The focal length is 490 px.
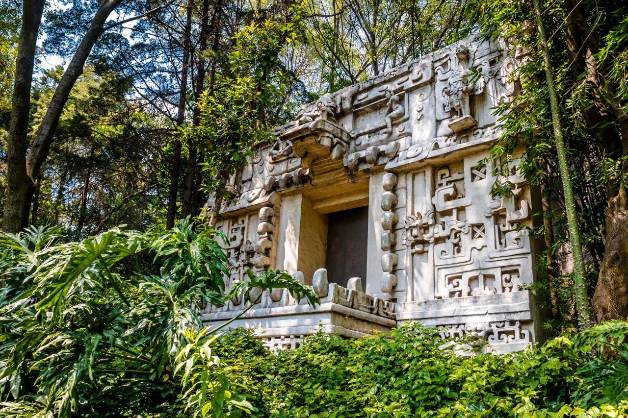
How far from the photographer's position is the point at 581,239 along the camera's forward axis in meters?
5.31

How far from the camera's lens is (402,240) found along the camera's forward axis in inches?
289

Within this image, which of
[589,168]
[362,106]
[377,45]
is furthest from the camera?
[377,45]

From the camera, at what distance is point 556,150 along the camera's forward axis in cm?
588

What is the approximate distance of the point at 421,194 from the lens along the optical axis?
737 centimetres

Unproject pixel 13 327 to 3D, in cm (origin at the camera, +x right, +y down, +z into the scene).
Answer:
(-228, 90, 373)

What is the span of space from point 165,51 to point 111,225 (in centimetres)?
463

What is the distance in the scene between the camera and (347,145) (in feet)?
28.1

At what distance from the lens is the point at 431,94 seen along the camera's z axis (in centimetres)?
786

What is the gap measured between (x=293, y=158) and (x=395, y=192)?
246cm

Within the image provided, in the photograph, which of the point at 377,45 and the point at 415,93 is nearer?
the point at 415,93

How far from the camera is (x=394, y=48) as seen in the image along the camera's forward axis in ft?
45.3

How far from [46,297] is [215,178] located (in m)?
6.08

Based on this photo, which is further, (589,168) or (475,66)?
(475,66)

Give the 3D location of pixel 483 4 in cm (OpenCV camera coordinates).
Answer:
(210, -254, 612)

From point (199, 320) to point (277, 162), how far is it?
630 cm

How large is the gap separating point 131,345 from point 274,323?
247 centimetres

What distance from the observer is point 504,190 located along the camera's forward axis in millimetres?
6156

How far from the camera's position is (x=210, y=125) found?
8.80 metres

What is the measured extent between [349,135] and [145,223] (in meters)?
6.40

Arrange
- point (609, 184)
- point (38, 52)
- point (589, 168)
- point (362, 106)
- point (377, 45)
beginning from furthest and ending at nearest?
1. point (377, 45)
2. point (38, 52)
3. point (362, 106)
4. point (589, 168)
5. point (609, 184)

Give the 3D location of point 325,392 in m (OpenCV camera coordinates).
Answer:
(0.08, 1.40, 3.76)
